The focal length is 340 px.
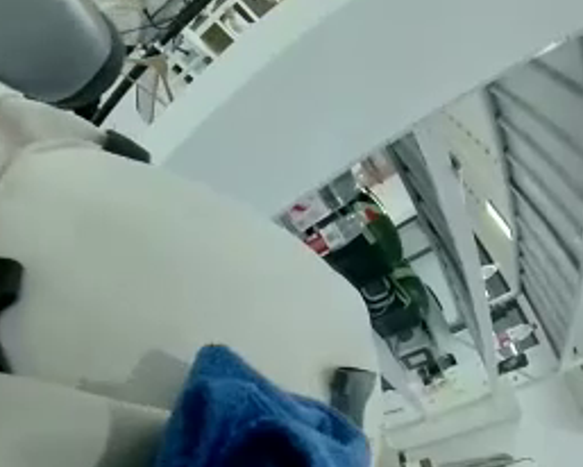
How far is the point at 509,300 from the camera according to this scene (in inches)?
86.64

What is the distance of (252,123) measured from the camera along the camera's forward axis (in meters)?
0.526

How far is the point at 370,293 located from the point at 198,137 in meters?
1.018

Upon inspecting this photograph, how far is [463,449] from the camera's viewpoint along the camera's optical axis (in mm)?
4223

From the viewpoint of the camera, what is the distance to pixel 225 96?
49.5cm

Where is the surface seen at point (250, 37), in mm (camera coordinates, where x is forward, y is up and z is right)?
(608, 348, -56)

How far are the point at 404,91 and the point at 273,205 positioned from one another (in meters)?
0.278

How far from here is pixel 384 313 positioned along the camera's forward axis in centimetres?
134.6

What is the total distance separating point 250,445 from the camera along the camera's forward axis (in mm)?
76

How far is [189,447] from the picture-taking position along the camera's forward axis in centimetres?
7.0

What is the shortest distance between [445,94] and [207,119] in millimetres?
363

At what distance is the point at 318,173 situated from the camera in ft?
2.007

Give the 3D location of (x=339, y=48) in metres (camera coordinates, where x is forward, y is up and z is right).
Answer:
(0.482, 0.251, 0.071)

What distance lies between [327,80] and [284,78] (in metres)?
0.061

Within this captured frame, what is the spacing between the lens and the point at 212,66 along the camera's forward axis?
665 mm

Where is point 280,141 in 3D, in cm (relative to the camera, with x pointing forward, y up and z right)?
(55.8, 14.2, -1.5)

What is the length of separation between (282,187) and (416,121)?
241 mm
